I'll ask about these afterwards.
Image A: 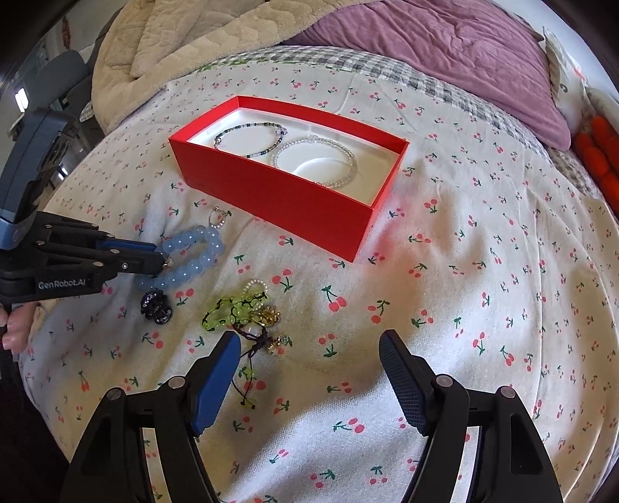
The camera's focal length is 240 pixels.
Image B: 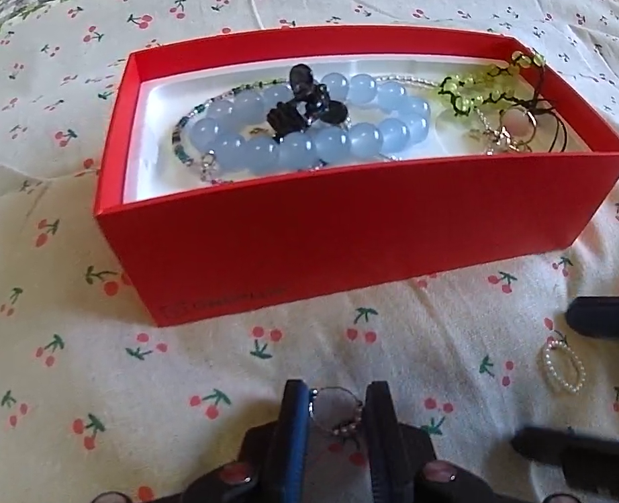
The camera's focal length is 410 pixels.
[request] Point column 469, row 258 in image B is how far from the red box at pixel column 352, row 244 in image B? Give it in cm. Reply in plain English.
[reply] distance from the red box at pixel column 352, row 244 in image B to point column 469, row 258 in image B is roughly 5.1 centimetres
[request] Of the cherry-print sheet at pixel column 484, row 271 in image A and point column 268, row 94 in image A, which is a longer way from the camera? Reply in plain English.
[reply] For the cherry-print sheet at pixel column 484, row 271 in image A versus point column 268, row 94 in image A, the deeper object is point column 268, row 94 in image A.
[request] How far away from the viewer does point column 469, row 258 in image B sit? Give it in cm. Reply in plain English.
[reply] The z-distance from the camera to point column 469, row 258 in image B is 14.3 centimetres.
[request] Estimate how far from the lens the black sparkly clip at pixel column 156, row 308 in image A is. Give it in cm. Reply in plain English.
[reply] The depth of the black sparkly clip at pixel column 156, row 308 in image A is 14.1 centimetres.
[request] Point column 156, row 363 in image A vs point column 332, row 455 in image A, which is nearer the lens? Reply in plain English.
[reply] From the camera's viewpoint, the closer of point column 156, row 363 in image A and point column 332, row 455 in image A is point column 332, row 455 in image A.
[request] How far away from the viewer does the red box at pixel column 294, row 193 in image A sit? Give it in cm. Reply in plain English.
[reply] Looking through the camera, the red box at pixel column 294, row 193 in image A is about 13.9 centimetres away.
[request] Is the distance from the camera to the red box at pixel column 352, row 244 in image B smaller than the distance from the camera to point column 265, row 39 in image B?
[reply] Yes
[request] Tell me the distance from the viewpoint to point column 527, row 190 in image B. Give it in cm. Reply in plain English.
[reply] The photo places point column 527, row 190 in image B at a depth of 11.9 centimetres.
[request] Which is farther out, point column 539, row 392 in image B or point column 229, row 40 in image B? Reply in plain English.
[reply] Of the pair point column 539, row 392 in image B and point column 229, row 40 in image B, the one farther out is point column 229, row 40 in image B.
